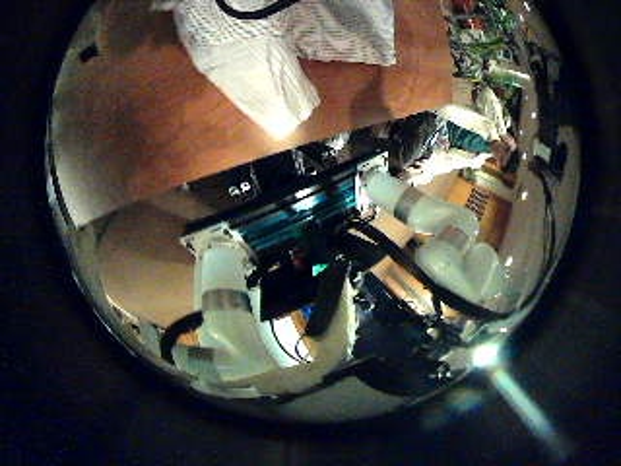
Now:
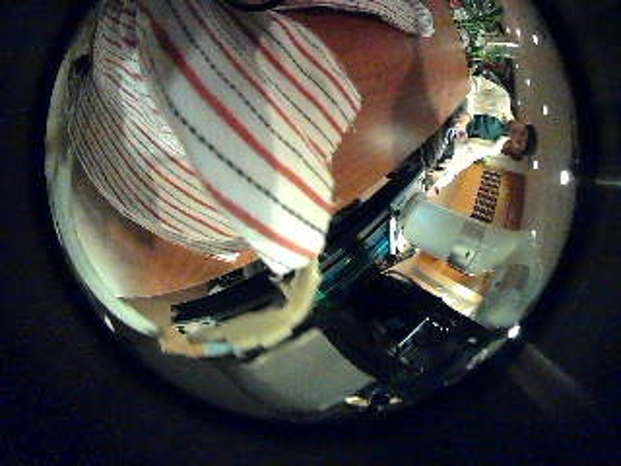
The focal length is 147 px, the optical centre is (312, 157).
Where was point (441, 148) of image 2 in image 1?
[420, 151]
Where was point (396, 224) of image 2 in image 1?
[360, 181]
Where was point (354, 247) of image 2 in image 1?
[329, 186]
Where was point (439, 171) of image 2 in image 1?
[415, 169]
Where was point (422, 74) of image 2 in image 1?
[379, 87]
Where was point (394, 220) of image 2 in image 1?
[358, 178]
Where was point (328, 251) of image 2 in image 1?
[312, 182]
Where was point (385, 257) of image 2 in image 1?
[351, 209]
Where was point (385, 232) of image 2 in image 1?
[351, 186]
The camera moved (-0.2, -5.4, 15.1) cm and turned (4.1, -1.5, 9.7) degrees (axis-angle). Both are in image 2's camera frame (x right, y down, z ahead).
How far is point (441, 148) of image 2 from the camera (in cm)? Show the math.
Same point in image 1: (420, 151)
Lens distortion: too large to triangulate
Depth: about 58.9 cm
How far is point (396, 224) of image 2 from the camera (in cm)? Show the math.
Same point in image 1: (360, 181)
Lens distortion: too large to triangulate
Depth: about 23.6 cm
